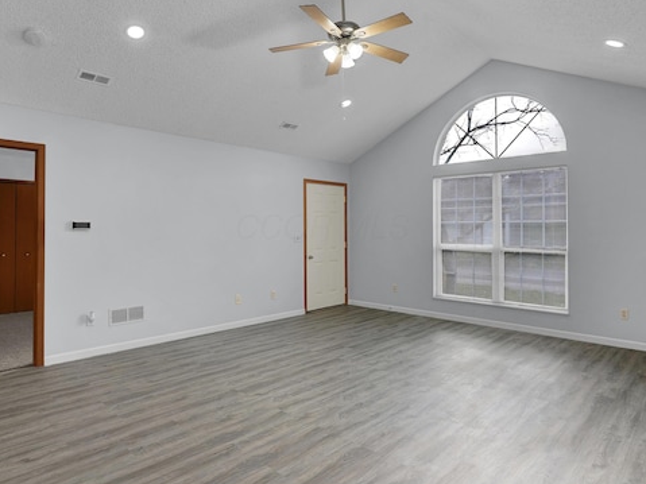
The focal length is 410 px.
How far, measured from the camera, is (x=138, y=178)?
4.85 m

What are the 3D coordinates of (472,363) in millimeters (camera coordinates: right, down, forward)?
(1522, 1226, 4266)

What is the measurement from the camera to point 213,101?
184 inches

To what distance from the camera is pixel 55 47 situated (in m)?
3.41

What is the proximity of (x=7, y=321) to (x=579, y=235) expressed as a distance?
318 inches

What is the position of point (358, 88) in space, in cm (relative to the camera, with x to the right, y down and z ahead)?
(44, -194, 514)

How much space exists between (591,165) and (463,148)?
66.6 inches

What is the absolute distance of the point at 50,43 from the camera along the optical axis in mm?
3360

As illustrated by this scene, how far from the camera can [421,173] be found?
6.47 m

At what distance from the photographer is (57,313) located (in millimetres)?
4275

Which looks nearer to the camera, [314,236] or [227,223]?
[227,223]

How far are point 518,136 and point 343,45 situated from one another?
11.4ft

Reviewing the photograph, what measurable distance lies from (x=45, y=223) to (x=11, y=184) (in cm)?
366

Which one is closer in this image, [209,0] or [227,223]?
[209,0]

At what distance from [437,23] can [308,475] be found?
14.3 feet

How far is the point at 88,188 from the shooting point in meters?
4.47

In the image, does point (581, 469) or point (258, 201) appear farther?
point (258, 201)

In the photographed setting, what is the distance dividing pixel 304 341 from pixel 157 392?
1968mm

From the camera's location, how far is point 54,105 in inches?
162

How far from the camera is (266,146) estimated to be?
6024mm

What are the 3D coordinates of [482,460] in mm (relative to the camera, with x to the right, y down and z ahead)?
(937, 1281, 2495)

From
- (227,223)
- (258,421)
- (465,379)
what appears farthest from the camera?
(227,223)

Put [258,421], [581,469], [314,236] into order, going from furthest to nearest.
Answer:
[314,236]
[258,421]
[581,469]
